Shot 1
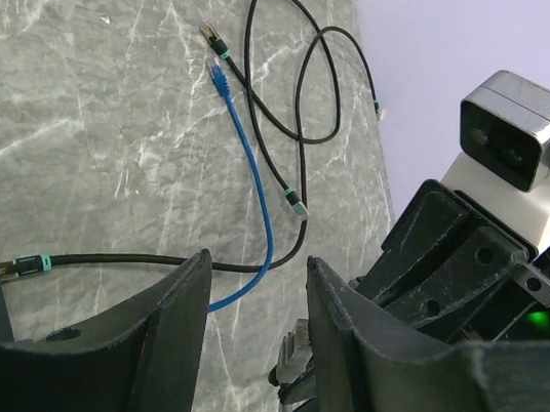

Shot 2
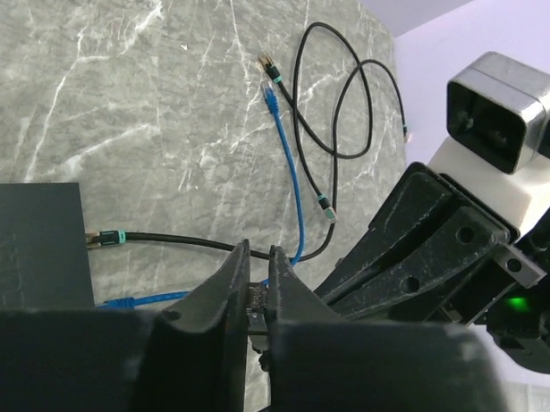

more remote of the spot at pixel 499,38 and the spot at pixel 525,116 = spot at pixel 499,38
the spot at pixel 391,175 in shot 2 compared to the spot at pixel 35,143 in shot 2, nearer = spot at pixel 35,143 in shot 2
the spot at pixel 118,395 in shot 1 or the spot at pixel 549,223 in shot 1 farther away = spot at pixel 549,223 in shot 1
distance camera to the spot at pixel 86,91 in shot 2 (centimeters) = 30
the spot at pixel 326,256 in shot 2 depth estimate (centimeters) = 53
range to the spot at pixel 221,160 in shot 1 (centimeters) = 44
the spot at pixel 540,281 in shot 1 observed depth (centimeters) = 17
